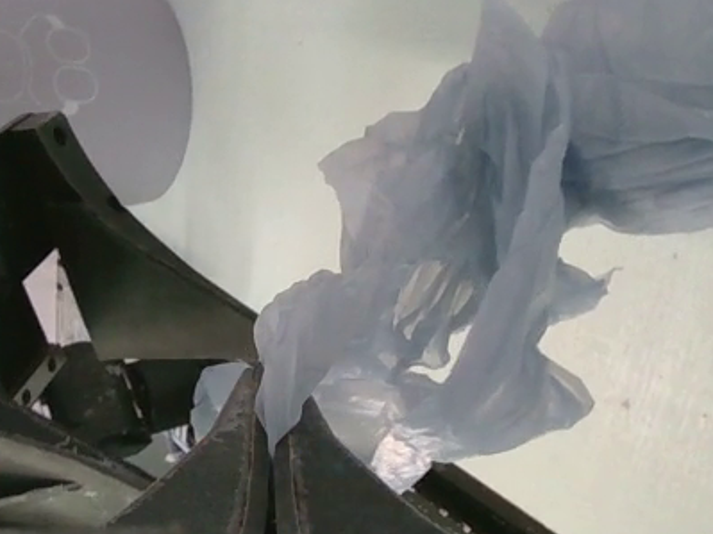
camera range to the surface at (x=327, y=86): 50 cm.
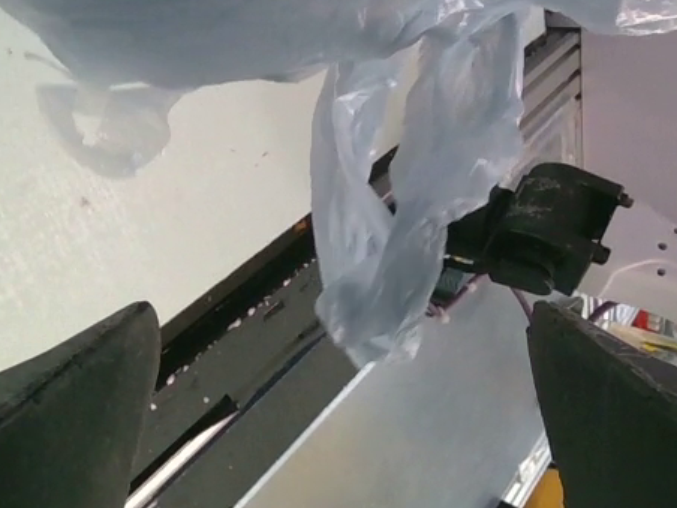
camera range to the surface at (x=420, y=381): 60 cm.
